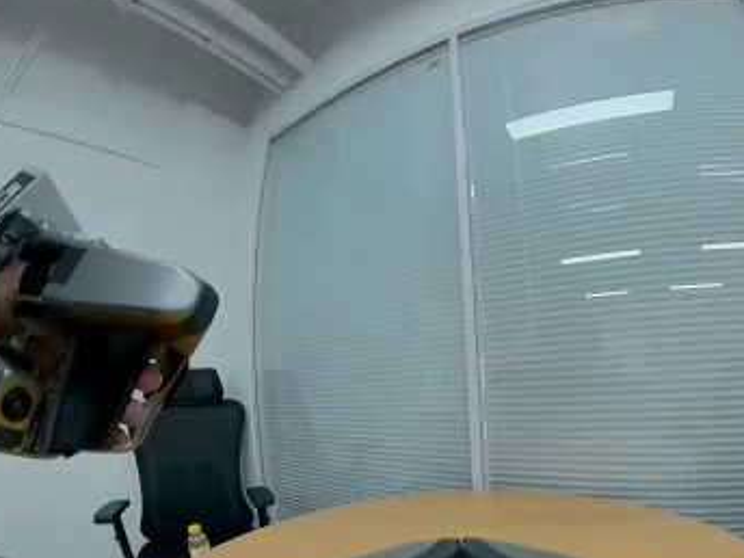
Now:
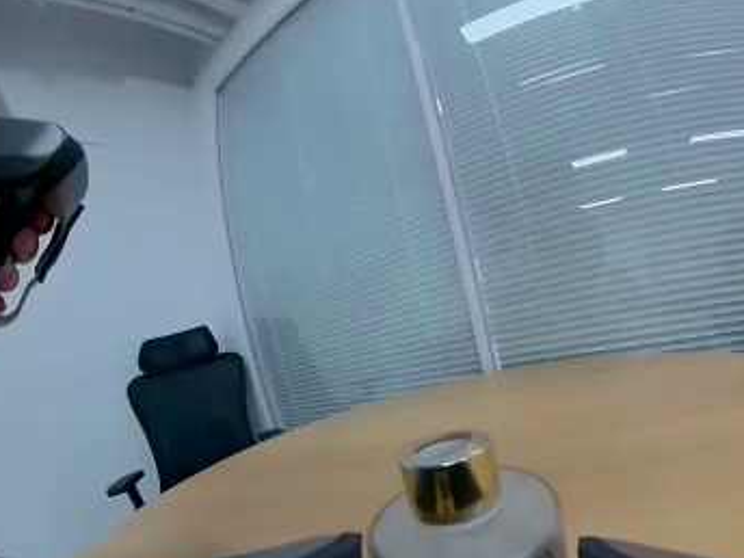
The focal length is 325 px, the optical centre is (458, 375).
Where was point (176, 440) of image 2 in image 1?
[165, 477]
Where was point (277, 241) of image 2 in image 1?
[301, 310]
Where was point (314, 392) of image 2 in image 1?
[307, 450]
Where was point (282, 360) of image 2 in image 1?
[282, 421]
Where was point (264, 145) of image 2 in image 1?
[305, 214]
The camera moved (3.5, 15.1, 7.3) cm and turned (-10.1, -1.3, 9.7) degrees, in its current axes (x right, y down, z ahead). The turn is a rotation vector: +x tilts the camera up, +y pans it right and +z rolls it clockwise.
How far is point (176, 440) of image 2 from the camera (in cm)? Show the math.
Same point in image 1: (165, 477)
Lens distortion: too large to triangulate
Depth by eye ≈ 106.8 cm
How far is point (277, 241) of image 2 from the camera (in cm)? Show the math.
Same point in image 1: (301, 310)
Lens distortion: too large to triangulate
Depth by eye ≈ 110.8 cm
